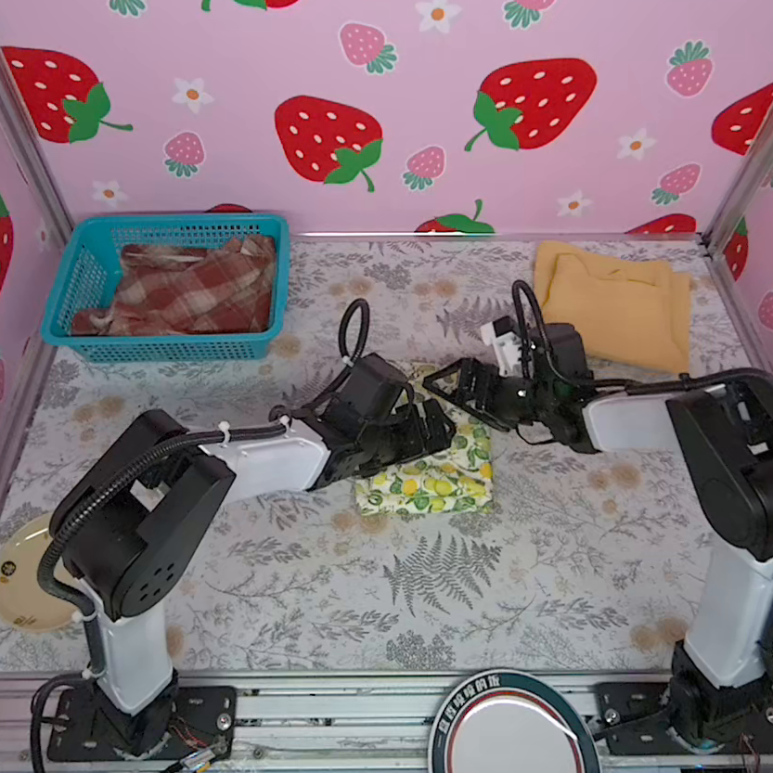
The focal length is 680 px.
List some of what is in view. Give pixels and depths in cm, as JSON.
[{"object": "red plaid skirt", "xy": [219, 289], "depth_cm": 110.7}, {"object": "white plate green rim", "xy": [506, 742], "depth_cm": 74.0}, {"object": "teal plastic basket", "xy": [92, 261], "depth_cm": 113.4}]
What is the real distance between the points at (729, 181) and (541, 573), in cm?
76.8
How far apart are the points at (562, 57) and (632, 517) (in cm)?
66.9
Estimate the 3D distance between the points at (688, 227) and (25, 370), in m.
1.206
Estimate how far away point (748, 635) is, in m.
0.604
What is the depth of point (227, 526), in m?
0.901
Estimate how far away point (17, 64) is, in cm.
100.2
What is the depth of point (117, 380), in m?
1.053
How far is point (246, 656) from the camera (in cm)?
80.2
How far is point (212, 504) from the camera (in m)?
0.511
